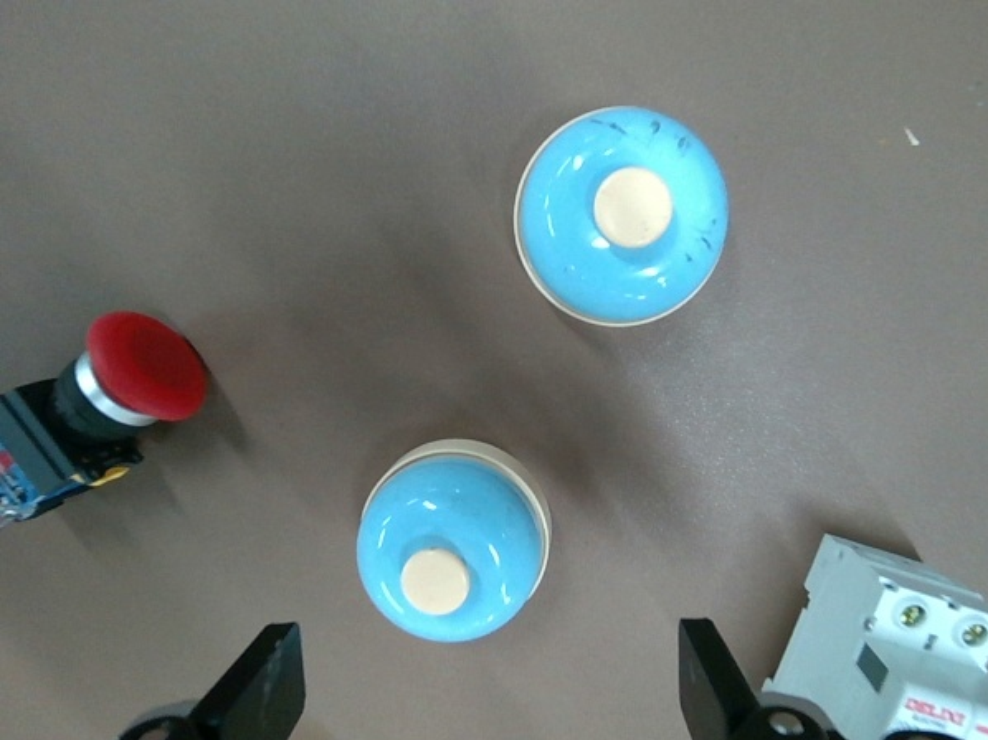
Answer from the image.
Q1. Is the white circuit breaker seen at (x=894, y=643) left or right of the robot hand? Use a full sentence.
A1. Relative to the end effector, the white circuit breaker seen at (x=894, y=643) falls on the right.

